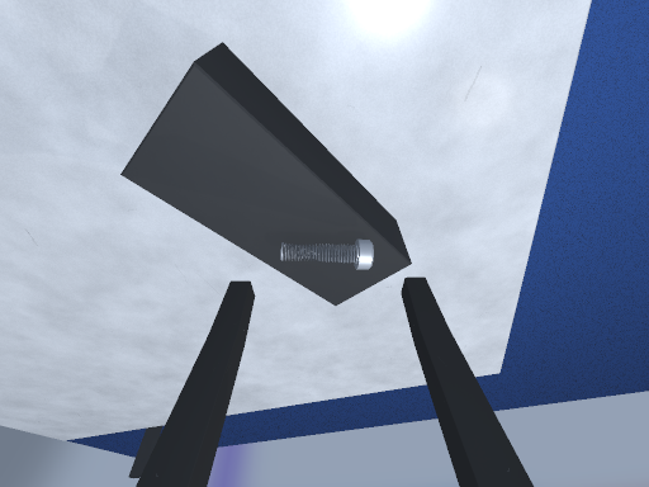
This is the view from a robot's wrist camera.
Input: In gripper-forward terms, how far away is the box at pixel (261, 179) from the tips?
A: 3 cm
B: 2 cm
Output: A
Input: Does reaching the box mean moving the hand left or right?
A: right
B: left
Output: B
Input: Is the gap between the fingertips and the bolt smaller than 5 cm?
A: No
B: Yes
Output: B
